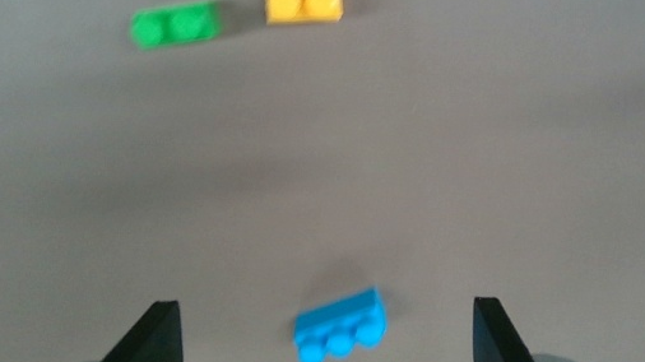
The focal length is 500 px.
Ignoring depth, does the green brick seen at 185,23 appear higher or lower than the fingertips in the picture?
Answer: Higher
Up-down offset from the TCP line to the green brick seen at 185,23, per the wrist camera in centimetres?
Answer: Up: 12.1 centimeters
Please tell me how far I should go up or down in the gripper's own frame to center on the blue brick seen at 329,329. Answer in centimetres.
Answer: Down: 18.2 centimeters
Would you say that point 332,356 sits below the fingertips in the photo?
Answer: Yes
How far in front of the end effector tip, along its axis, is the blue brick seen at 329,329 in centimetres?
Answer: About 32.9 centimeters
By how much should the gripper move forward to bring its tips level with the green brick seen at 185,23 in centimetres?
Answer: About 25.2 centimeters
